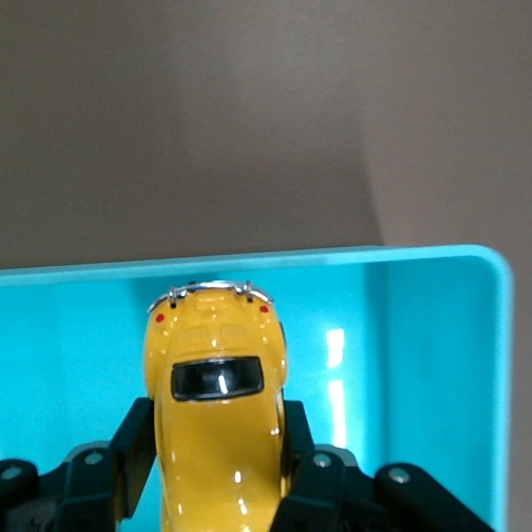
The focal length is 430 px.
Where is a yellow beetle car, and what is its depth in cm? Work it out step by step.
Position in the image: (214, 348)
Edges: (154, 406), (283, 406)
Apparent size = 283 - 154 = 129 px
True size: about 3.8 cm
Depth = focal length * true size / apparent size = 430 * 3.8 / 129 = 12.7 cm
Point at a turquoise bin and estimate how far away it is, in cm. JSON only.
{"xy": [17, 362], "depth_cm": 26.0}
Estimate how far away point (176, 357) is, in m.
0.124
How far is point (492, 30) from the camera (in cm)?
23.7
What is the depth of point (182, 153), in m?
0.244
